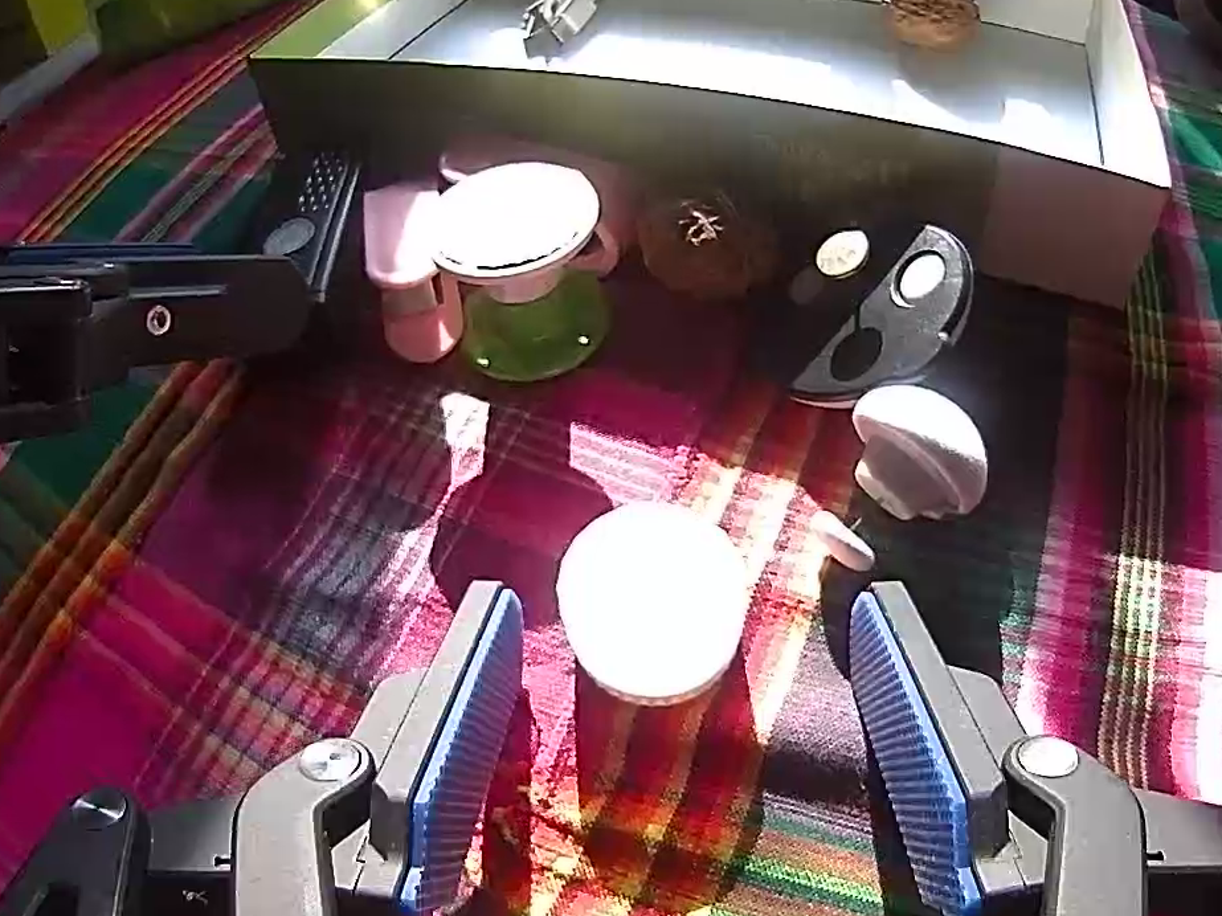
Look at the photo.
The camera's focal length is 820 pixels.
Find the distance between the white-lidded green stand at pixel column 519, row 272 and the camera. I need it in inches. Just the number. 5.5
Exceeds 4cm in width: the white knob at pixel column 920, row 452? no
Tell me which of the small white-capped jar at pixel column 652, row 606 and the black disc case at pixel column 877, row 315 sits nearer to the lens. small white-capped jar
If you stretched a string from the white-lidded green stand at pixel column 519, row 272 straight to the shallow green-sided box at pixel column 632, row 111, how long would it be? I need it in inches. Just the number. 2.2
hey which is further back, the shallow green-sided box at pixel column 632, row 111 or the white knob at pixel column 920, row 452 shallow green-sided box
